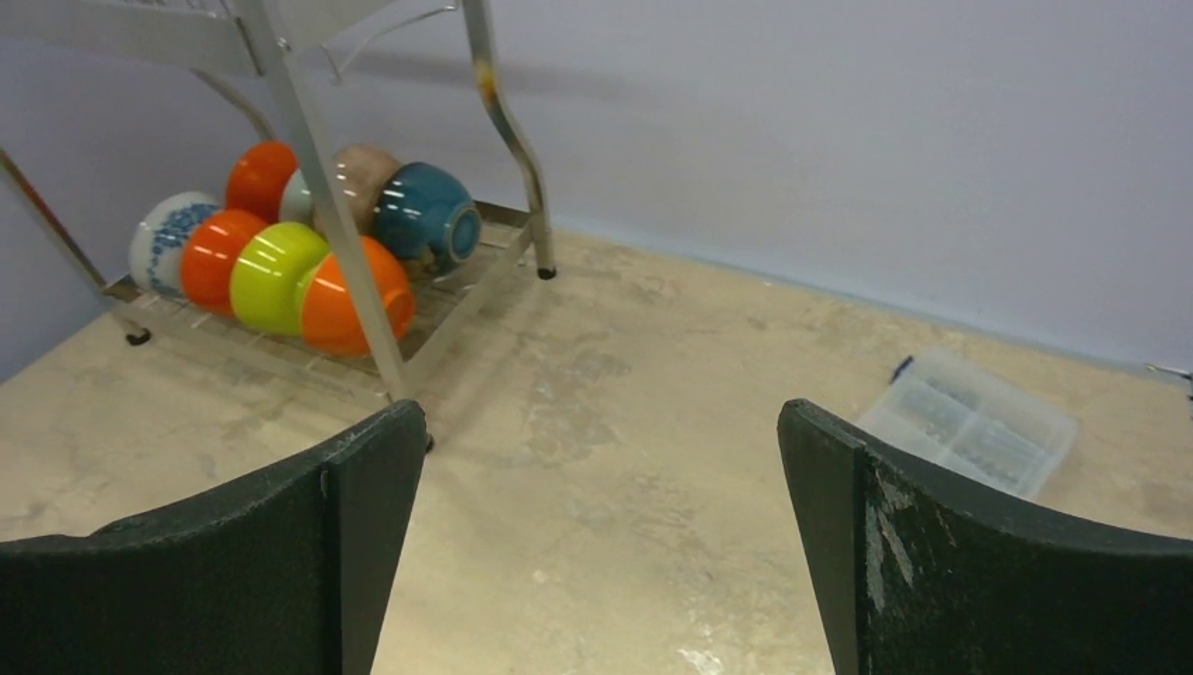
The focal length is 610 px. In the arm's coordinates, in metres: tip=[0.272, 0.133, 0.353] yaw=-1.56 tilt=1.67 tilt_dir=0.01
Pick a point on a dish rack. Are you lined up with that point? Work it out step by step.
Dish rack: pixel (217, 38)
Where the gripper would land, going straight down: below the picture
Error right in the picture ~ -0.199 m
Error up in the picture ~ 0.237 m
Picture right, in the arm's axes = (cos(yaw), sin(yaw)) = (cos(-1.56), sin(-1.56)) = (0.011, -1.000)
Picture up, in the arm's axes = (-sin(yaw), cos(yaw)) = (1.000, 0.011)
Move = error right * picture right + error up * picture up = -0.199 * (0.011, -1.000) + 0.237 * (1.000, 0.011) = (0.235, 0.202) m
Target = tip + move = (0.272, 0.133) + (0.235, 0.202) = (0.507, 0.335) m
Length of the move = sqrt(0.235**2 + 0.202**2) = 0.310 m
Lined up (within 0.02 m)? 0.310 >= 0.02, so no
